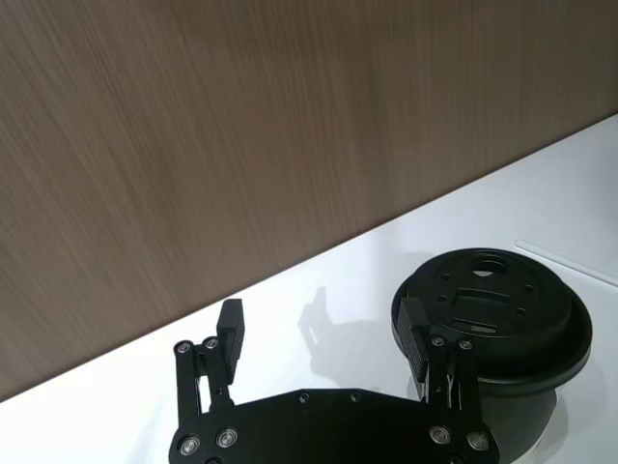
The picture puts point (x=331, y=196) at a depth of 40 cm.
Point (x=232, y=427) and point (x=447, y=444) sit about 6 cm from each other.
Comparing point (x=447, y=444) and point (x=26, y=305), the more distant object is point (x=26, y=305).
